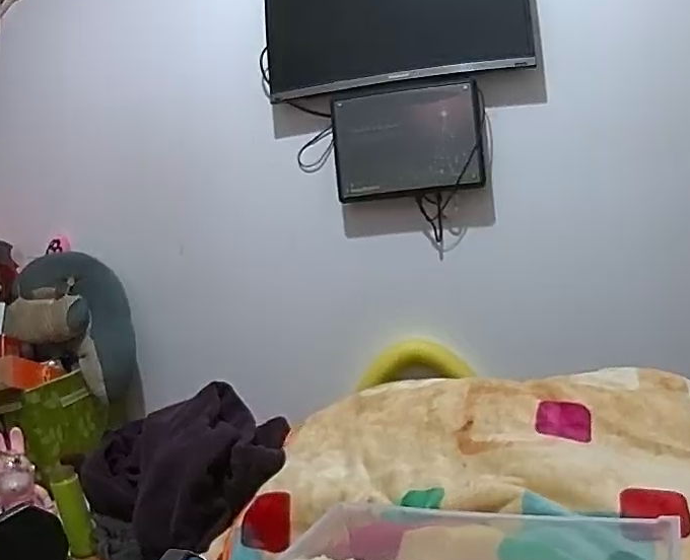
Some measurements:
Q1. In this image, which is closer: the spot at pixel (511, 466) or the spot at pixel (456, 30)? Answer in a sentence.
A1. Looking at the spot at pixel (511, 466) and the spot at pixel (456, 30), the camera sits closer to the spot at pixel (511, 466).

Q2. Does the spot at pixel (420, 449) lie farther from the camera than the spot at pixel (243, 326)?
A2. No

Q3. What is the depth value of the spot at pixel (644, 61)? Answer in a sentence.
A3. Measured from the camera, the spot at pixel (644, 61) is 1.49m away.

